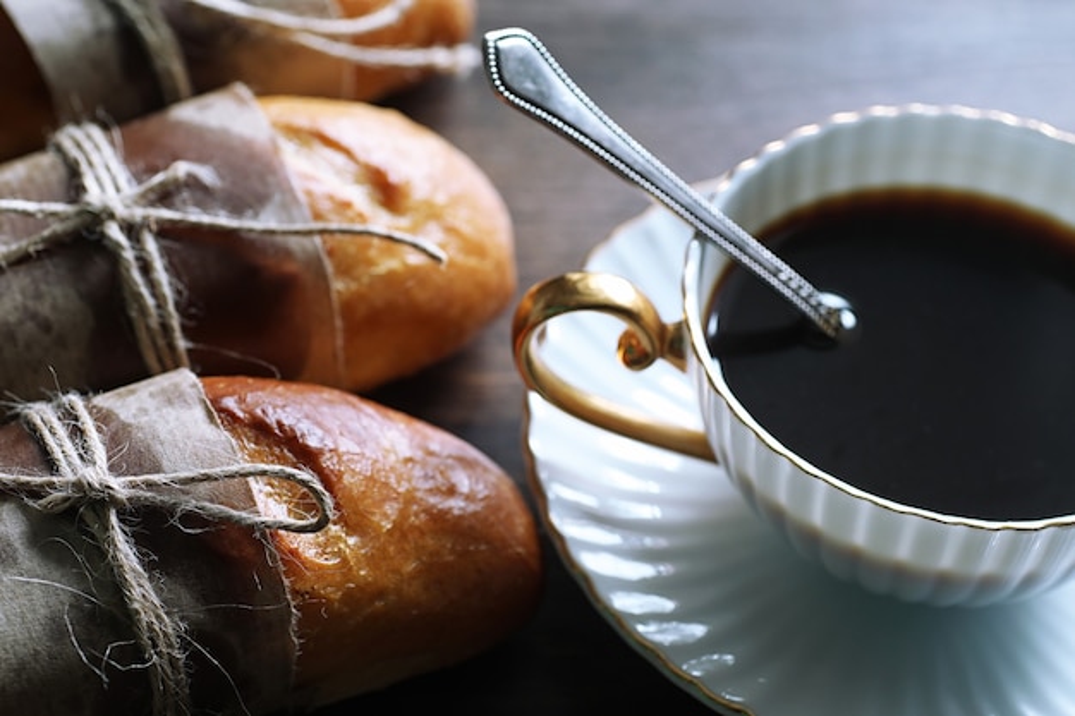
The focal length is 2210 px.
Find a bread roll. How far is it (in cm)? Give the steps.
Position in the image: (385, 536)
Edges: (251, 378), (474, 653)
Size in the image = sqrt((474 - 251)**2 + (653 - 378)**2) = 354 px
Real size ~ 6.5 cm
Distance = focal length * real size / size in the image = 2210 * 6.5 / 354 = 40.6 cm
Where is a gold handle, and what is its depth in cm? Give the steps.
Position in the image: (629, 352)
Edges: (538, 284), (708, 459)
Size in the image = sqrt((708 - 538)**2 + (459 - 284)**2) = 244 px
Real size ~ 4.5 cm
Distance = focal length * real size / size in the image = 2210 * 4.5 / 244 = 40.8 cm
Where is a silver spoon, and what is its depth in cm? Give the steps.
Position in the image: (643, 169)
Edges: (485, 38), (849, 333)
Size in the image = sqrt((849 - 485)**2 + (333 - 38)**2) = 469 px
Real size ~ 8.7 cm
Distance = focal length * real size / size in the image = 2210 * 8.7 / 469 = 41.0 cm
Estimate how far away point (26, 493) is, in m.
0.386
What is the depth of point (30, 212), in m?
0.420
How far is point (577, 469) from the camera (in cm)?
44.1
